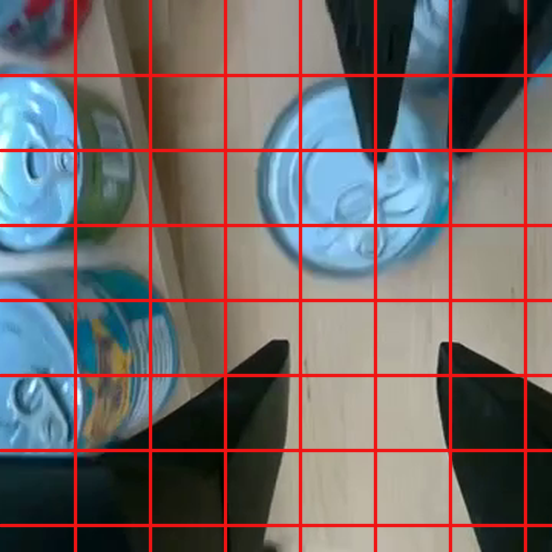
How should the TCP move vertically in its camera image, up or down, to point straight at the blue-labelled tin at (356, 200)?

Up

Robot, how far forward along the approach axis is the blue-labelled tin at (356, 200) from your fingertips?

Approx. 10.6 centimeters

